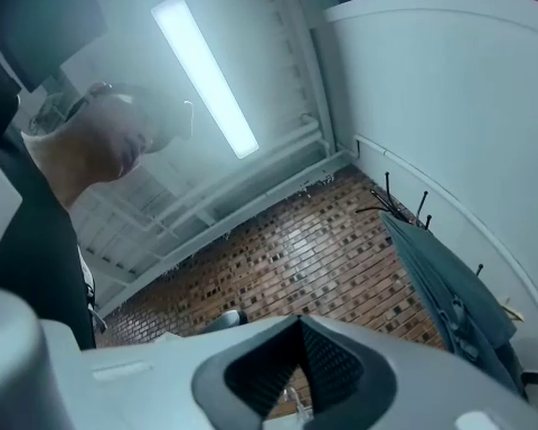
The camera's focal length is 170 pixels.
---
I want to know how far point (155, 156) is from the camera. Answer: ~4.7 ft
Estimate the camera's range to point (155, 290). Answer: ~5.8 ft
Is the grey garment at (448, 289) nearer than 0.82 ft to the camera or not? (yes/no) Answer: no
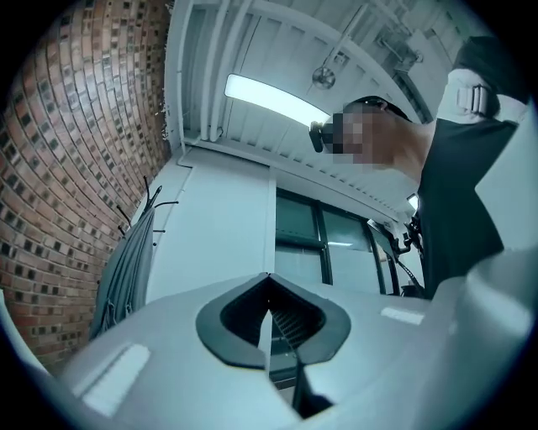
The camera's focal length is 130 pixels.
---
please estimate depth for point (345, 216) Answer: ~8.0 ft
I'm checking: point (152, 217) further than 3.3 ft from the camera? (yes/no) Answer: no
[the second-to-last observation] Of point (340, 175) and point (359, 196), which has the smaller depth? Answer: point (359, 196)
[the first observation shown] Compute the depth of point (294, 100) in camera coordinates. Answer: ~4.9 ft
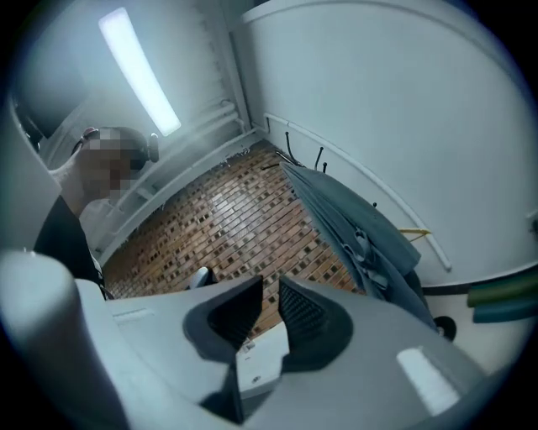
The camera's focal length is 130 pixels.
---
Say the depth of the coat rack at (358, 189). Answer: ~2.8 ft
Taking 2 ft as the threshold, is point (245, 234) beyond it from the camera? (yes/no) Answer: yes
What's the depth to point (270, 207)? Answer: ~3.6 ft
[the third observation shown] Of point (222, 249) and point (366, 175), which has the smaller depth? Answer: point (366, 175)
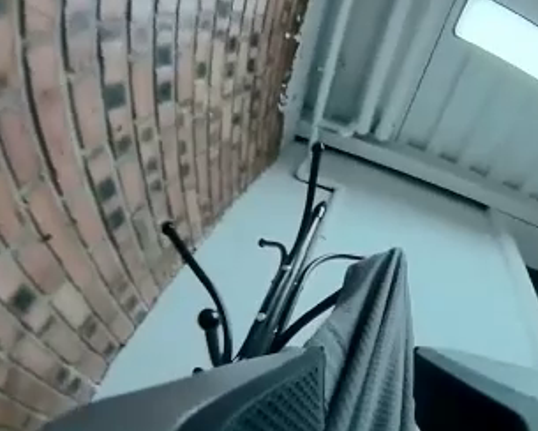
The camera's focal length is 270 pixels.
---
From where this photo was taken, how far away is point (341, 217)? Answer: ~3.6 ft
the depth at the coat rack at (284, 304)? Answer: ~1.3 ft
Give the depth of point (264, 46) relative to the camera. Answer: ~2.7 ft
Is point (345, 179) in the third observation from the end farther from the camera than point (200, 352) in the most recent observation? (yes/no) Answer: yes
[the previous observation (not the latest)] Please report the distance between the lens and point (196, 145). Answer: ~4.7 ft
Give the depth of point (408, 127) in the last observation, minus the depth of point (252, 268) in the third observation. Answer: 1.7 ft
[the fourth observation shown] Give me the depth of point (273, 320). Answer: ~1.2 ft
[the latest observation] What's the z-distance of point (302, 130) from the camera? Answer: ~5.0 ft
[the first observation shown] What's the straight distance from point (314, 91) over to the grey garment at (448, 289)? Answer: ~5.5 ft
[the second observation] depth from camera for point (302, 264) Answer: ~5.1 ft
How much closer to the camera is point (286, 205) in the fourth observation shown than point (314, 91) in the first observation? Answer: 0.6 ft
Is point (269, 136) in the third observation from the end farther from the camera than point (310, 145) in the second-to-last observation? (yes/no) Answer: yes
